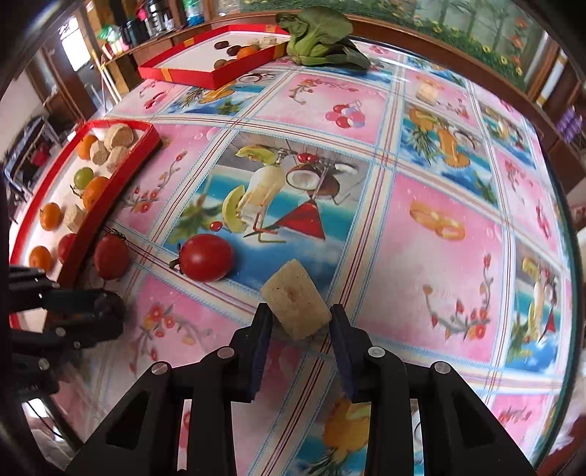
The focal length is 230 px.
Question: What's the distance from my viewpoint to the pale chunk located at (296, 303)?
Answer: 10.4 cm

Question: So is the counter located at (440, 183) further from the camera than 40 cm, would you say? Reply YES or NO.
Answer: NO

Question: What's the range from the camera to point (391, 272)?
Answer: 14.0 cm

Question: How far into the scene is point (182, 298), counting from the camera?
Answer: 13.4 cm

